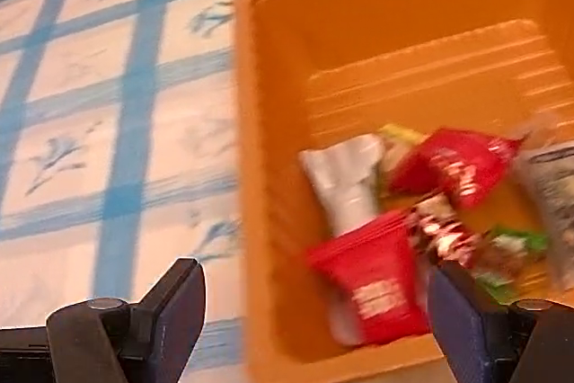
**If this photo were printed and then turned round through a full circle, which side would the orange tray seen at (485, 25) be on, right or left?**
Right.

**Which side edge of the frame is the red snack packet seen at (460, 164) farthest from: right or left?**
Left.

